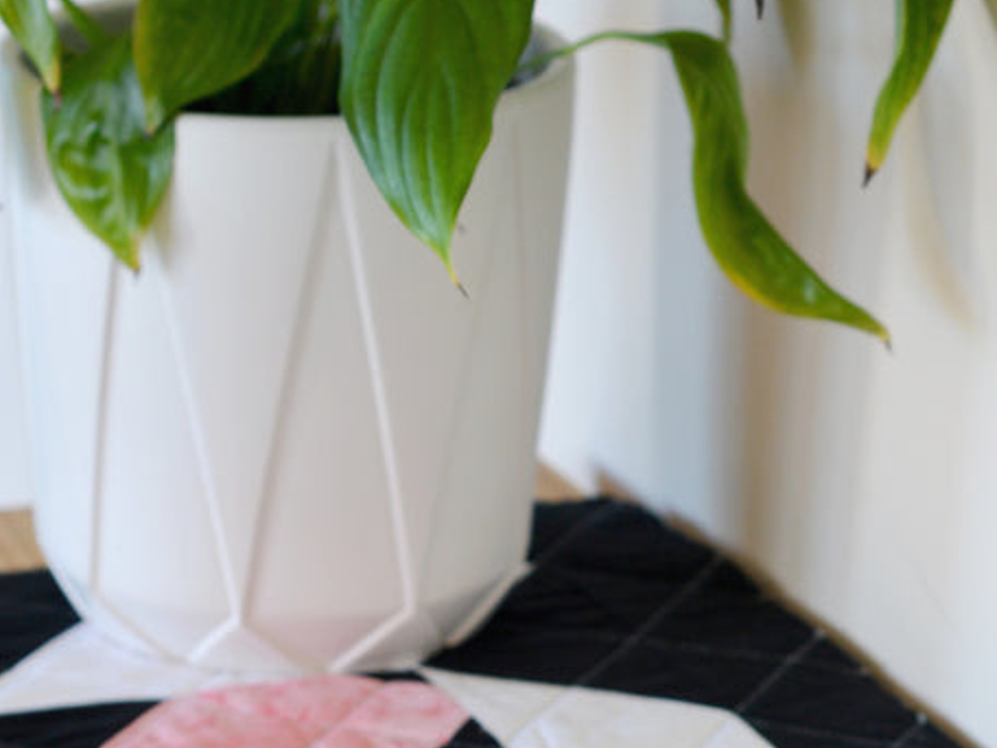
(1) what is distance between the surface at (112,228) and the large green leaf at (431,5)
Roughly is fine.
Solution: about 14 cm
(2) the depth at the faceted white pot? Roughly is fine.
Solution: about 107 cm
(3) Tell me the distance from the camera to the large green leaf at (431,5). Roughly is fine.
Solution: about 95 cm
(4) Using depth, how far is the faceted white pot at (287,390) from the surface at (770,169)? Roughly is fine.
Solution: about 18 cm
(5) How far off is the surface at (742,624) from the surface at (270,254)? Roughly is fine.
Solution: about 22 cm
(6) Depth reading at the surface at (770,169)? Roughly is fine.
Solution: about 114 cm
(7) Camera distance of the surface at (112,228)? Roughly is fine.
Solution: about 104 cm
